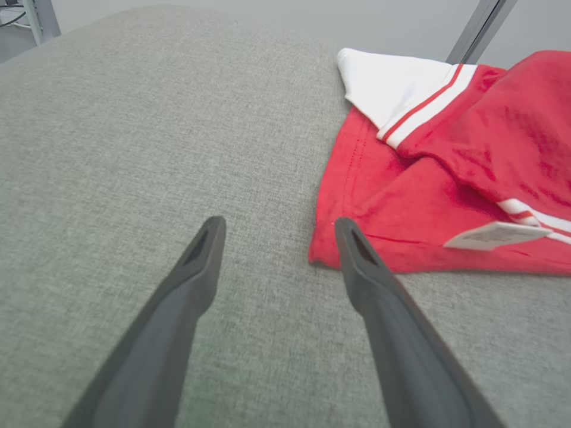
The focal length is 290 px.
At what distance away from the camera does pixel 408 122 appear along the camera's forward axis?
0.19 meters

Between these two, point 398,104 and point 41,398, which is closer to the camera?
point 41,398

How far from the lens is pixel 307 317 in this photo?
120 mm

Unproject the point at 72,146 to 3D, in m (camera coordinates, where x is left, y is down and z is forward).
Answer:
(0.116, -0.037, 0.158)

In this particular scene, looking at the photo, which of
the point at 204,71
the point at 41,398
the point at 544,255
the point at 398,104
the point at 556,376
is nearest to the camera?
the point at 41,398

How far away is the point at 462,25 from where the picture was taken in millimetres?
553

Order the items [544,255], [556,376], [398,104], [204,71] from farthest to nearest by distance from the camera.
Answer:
1. [204,71]
2. [398,104]
3. [544,255]
4. [556,376]

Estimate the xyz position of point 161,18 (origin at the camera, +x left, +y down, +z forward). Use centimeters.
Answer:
(13.5, -21.4, 31.0)

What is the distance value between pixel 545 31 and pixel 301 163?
27.53 inches

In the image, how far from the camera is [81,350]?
10.3 centimetres

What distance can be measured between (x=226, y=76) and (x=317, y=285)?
0.596 feet

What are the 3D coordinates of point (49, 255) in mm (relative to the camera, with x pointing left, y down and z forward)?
(98, 17, 121)

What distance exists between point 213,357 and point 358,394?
54mm

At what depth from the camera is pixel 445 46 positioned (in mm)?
585

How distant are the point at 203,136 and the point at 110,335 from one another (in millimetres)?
116

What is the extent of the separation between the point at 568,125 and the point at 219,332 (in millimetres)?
237

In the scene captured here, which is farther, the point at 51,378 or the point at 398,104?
the point at 398,104

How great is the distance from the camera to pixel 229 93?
212 millimetres

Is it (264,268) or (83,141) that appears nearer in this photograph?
(264,268)

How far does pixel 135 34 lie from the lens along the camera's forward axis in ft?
0.87

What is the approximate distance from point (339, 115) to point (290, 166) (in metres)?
0.07

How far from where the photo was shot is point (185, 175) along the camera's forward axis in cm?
15.6

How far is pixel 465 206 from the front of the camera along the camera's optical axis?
0.16 m
